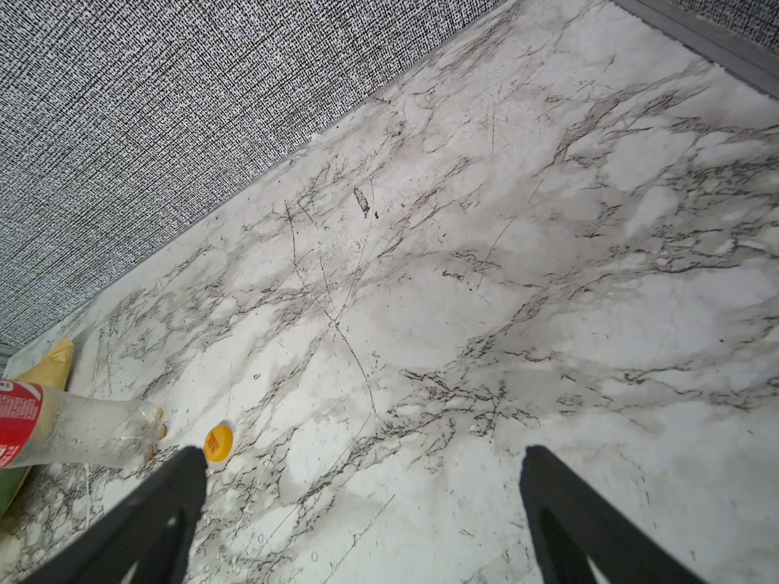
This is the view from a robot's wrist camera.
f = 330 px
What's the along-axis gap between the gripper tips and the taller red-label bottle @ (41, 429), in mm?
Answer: 126 mm.
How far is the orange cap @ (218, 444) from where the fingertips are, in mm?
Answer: 272 mm.
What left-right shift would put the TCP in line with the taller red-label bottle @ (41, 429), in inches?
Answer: 10.7 in to the left.
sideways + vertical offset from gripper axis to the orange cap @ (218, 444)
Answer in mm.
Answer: 143 mm to the left / 177 mm down.
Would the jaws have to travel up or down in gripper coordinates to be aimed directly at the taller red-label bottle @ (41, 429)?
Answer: Down.
